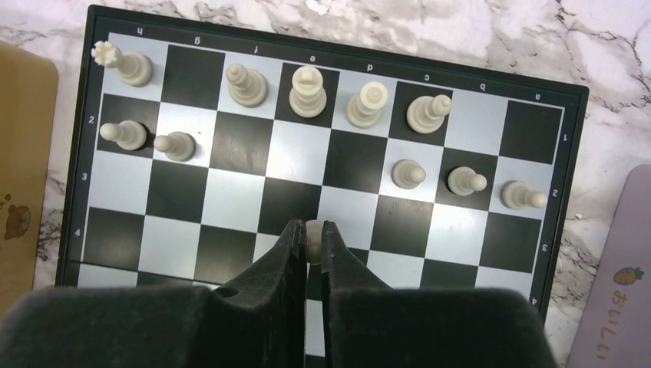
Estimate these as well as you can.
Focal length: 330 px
Q: From where this photo was taken, how far away is the chessboard? Give it in mm. Tell me briefly.
A: Estimated at 183 mm.
Q: So how long's the white pawn @ x=125, y=133? Give it in mm. Tell me briefly.
A: Around 22 mm, longest side.
Q: To pick up the white pawn @ x=125, y=133, how wide is it across? Give it in mm. Tell me briefly.
A: Just about 14 mm.
